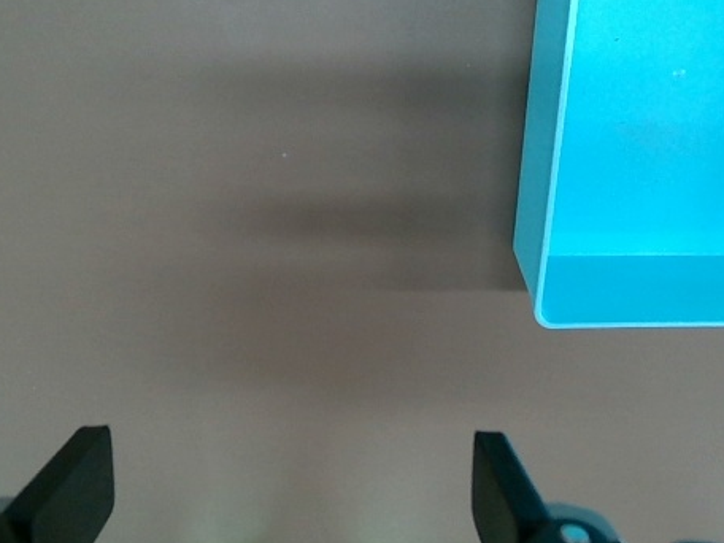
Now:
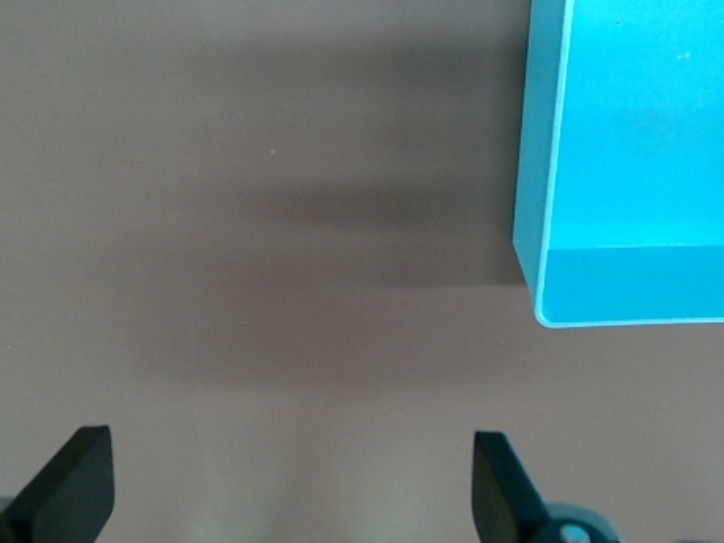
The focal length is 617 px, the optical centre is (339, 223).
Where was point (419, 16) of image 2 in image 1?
[429, 29]
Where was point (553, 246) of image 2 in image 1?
[553, 252]
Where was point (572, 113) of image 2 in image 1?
[572, 125]
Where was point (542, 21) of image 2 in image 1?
[545, 36]
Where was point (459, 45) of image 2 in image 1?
[466, 57]
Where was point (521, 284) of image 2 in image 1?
[522, 289]
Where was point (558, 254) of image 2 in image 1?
[557, 260]
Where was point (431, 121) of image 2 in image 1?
[437, 130]
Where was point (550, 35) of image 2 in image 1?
[553, 49]
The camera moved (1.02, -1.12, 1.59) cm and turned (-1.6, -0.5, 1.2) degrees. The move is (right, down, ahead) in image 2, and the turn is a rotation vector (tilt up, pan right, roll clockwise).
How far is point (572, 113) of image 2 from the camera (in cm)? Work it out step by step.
Same point in image 1: (572, 125)
Lens distortion: small
Corrected for the turn = (572, 125) rotated by (1.6, 0.5, -1.2) degrees = (577, 102)
Parallax in y = 102 - 113 = -11 px
Pixels from centre = 102 - 223 = -121 px
Depth = (focal length × move down - pixels from centre × move ahead) / parallax = (617 × (-1.12) - (-121) × 1.59) / (-11) = (-691.04 - (-192.39)) / (-11) = -498.65 / (-11) = 45.3 cm
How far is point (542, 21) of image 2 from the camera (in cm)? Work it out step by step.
Same point in image 1: (545, 36)
Lens distortion: small
Corrected for the turn = (545, 36) rotated by (1.6, 0.5, -1.2) degrees = (549, 12)
Parallax in y = 12 - 21 = -9 px, too small to triangulate
Depth by eye ≈ 39.7 cm
